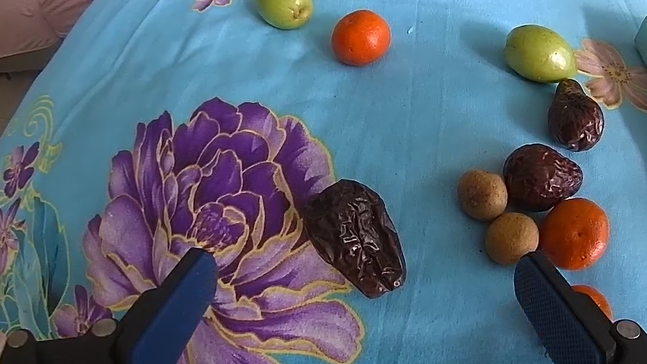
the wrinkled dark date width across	3.4 centimetres.
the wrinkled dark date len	5.3 centimetres.
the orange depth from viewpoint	14.3 centimetres.
